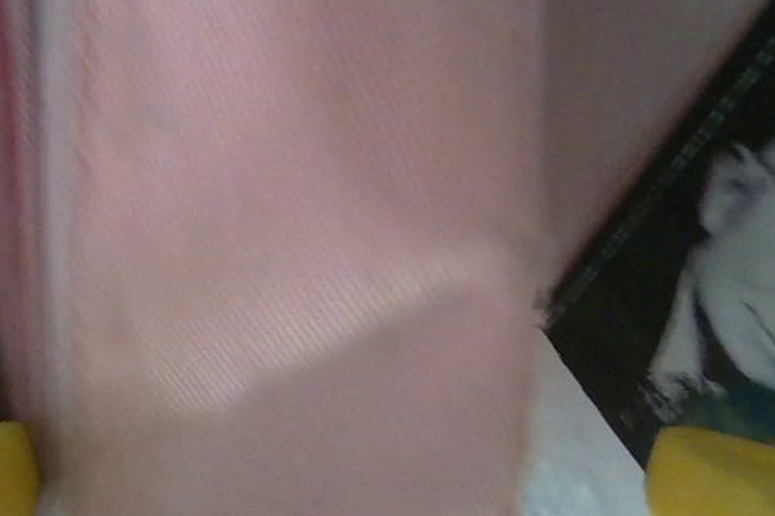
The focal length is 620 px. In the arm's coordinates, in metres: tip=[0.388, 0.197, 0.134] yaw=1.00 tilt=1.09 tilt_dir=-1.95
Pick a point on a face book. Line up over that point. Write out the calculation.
Face book: pixel (764, 281)
Going straight down, the gripper lands at: (773, 255)
Offset right in the image ~ 0.002 m
Offset up in the image ~ -0.006 m
Image right, in the arm's axes = (cos(yaw), sin(yaw)) = (cos(1.00), sin(1.00)) = (0.540, 0.841)
Image up, in the arm's axes = (-sin(yaw), cos(yaw)) = (-0.841, 0.540)
Move = offset right * image right + offset up * image up = 0.002 * (0.540, 0.841) + (-0.006) * (-0.841, 0.540) = (0.006, -0.002) m
Target = tip + move = (0.388, 0.197) + (0.006, -0.002) = (0.394, 0.195) m
Distance to move = sqrt(0.006**2 + (-0.002)**2) = 0.006 m
Lined up already (within 0.02 m)? 0.006 < 0.02, so yes
